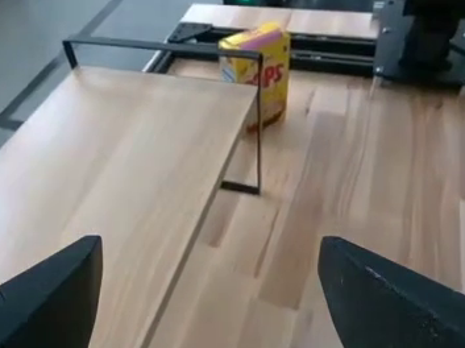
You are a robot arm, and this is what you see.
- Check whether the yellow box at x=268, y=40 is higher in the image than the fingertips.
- Yes.
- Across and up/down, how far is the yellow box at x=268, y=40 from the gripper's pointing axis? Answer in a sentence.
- Move the gripper 0.09 m to the right and 0.04 m up.
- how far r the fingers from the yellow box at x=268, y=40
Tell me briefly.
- My estimate: 0.42 m.
